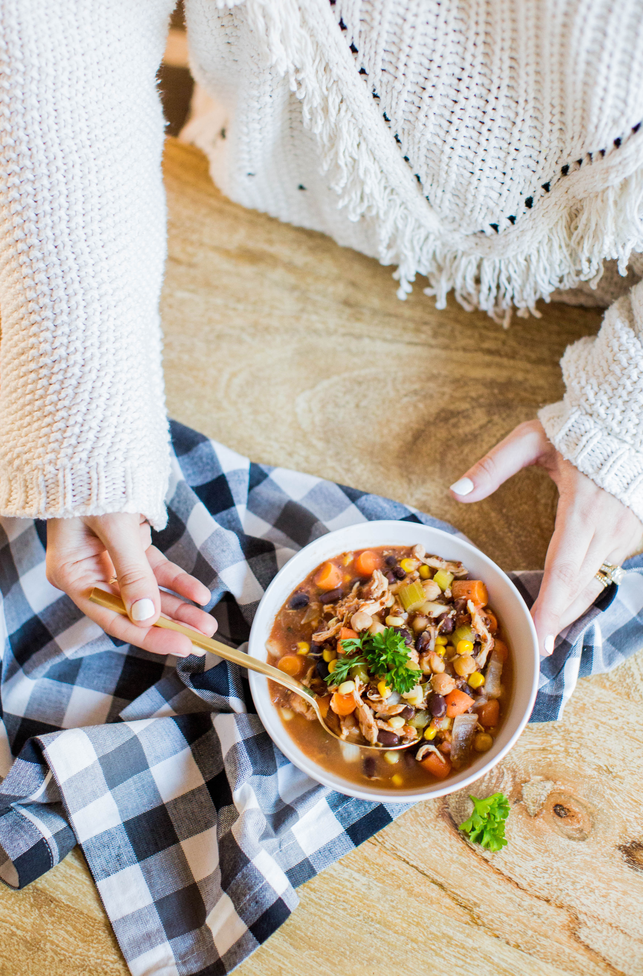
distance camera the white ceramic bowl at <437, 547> 47.0 centimeters.
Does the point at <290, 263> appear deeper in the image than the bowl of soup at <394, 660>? Yes.
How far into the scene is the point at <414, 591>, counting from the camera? 45.6 centimeters.
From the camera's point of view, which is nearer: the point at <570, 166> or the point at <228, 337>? The point at <570, 166>.
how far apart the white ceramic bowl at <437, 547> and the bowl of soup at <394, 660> 7.3 centimeters.
